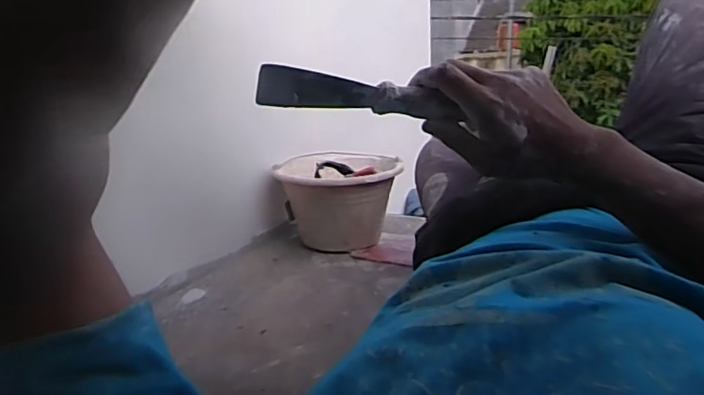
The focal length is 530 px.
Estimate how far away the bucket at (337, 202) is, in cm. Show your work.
Edges: (271, 170), (403, 170)
Actual size ≈ 27.0 cm
Size in the image = 403 - 271 = 132 px
Depth = focal length * actual size / size in the image = 530 * 27.0 / 132 = 108.4 cm
